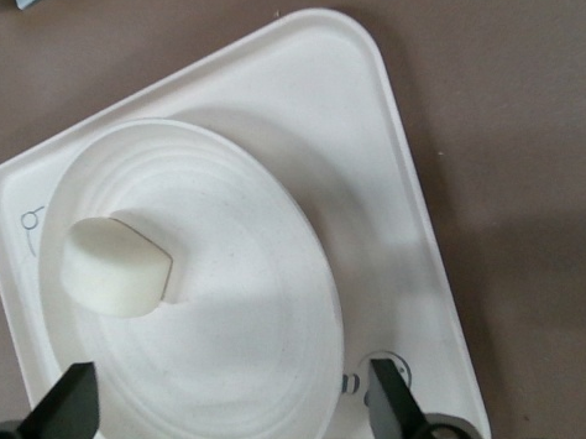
Question: From this vantage point, how far off is the tray at (361, 145)? Round it.
Answer: about 21cm

Question: Is the gap between the camera and the surface at (360, 402) smaller than 13cm? (Y/N)
Answer: N

Question: Work out how far the bun is from the camera's viewpoint. Round it.
Answer: about 25cm

Question: Where in the image do you see a plate, and how far from the camera (in cm)?
Answer: (225, 306), 26cm

